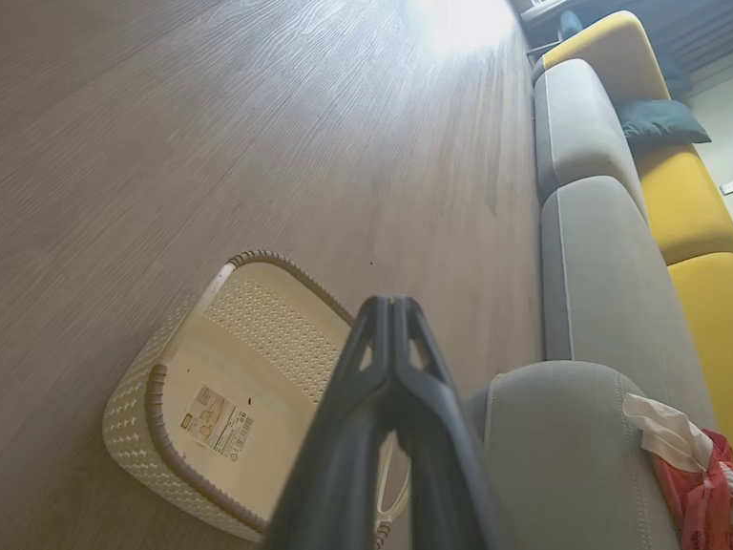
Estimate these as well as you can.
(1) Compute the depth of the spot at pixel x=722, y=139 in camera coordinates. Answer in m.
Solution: About 2.577 m from the camera.
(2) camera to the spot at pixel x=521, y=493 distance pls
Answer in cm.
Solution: That's 66.7 cm.
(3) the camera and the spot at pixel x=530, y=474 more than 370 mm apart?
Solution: yes
